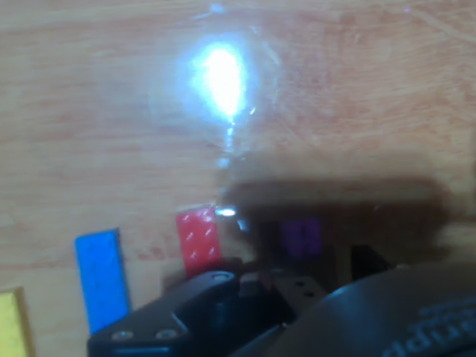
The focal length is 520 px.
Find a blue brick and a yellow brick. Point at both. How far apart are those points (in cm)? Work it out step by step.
Blue brick: pixel (96, 246), depth: about 21.5 cm
Yellow brick: pixel (1, 327), depth: about 21.5 cm
Difference across the image: about 5.1 cm
Depth difference = 21.5 - 21.5 = 0.0 cm
Total distance = sqrt(difference across the image^2 + depth difference^2) = sqrt(5.1^2 + 0.0^2) = 5.1 cm
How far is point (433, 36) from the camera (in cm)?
22.5
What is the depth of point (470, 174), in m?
0.227
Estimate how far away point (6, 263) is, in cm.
22.4
